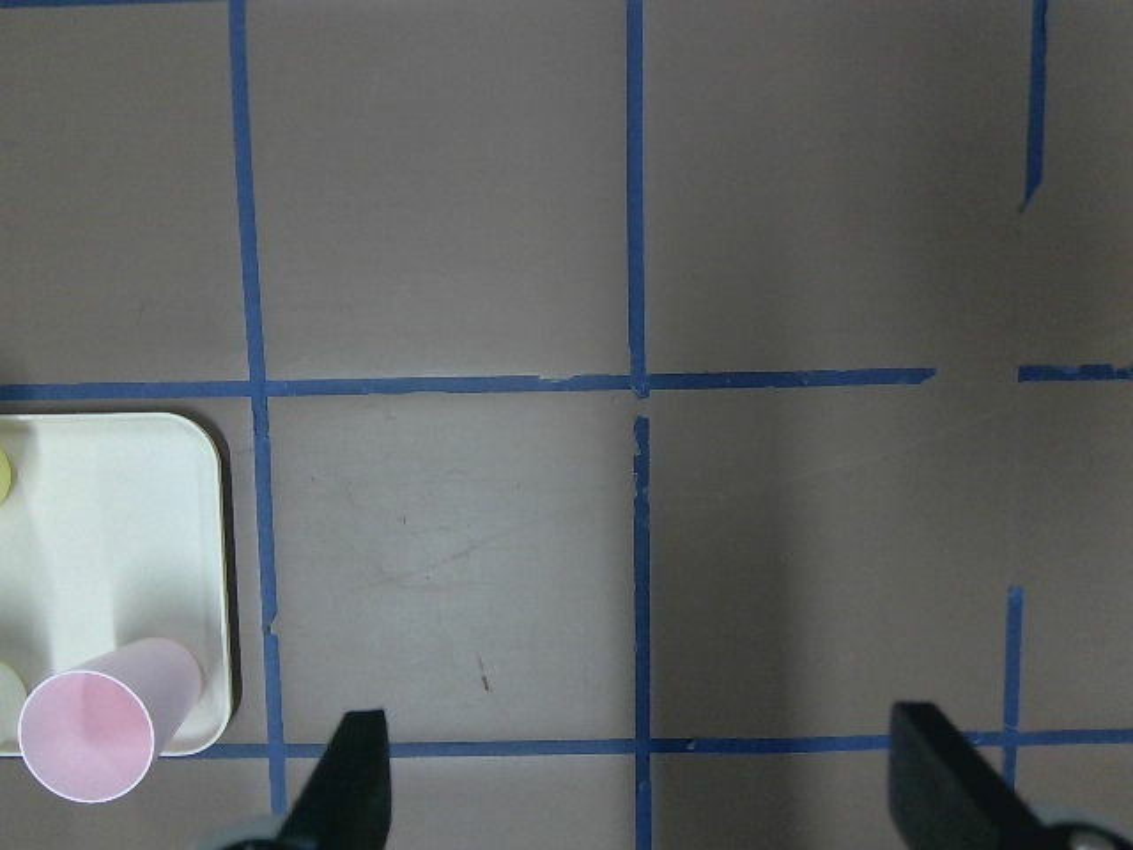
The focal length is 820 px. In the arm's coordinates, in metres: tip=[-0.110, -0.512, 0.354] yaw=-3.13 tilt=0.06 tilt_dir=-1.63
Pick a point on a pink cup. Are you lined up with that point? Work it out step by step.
Pink cup: pixel (96, 721)
Going straight down, the gripper lands at: (593, 486)
Offset right in the image ≈ -0.289 m
Offset up in the image ≈ -0.123 m
Image right, in the arm's axes = (cos(yaw), sin(yaw)) = (cos(-3.13), sin(-3.13)) = (-1.000, -0.012)
Image up, in the arm's axes = (-sin(yaw), cos(yaw)) = (0.012, -1.000)
Move = offset right · image right + offset up · image up = -0.289 · (-1.000, -0.012) + (-0.123) · (0.012, -1.000) = (0.288, 0.126) m
New position = tip + move = (-0.110, -0.512) + (0.288, 0.126) = (0.178, -0.386) m
Length of the move = √(0.288² + 0.126²) = 0.314 m
Lined up (within 0.02 m)? 0.314 ≥ 0.02, so no
